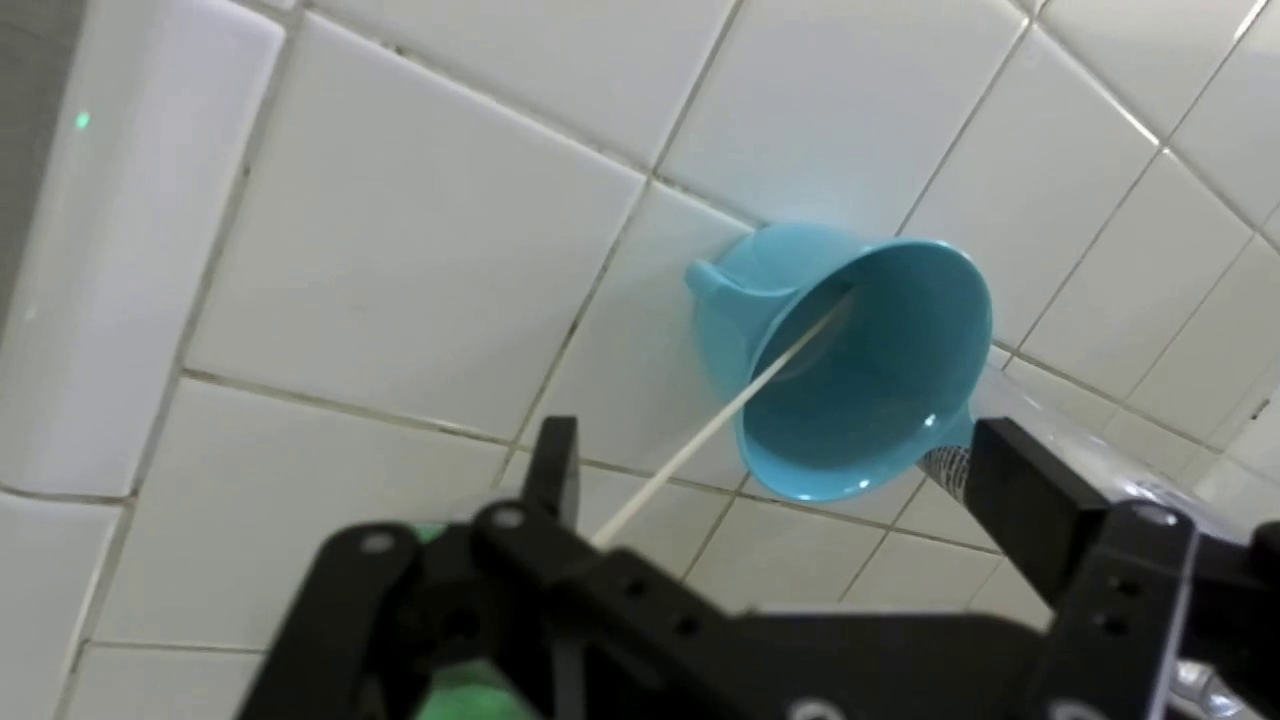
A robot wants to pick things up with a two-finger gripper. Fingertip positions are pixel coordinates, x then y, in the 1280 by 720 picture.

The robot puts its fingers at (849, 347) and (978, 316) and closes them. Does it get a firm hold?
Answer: Yes

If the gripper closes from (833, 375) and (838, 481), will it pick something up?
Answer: Yes

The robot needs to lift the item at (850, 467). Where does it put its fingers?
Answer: [[799, 168], [802, 307]]

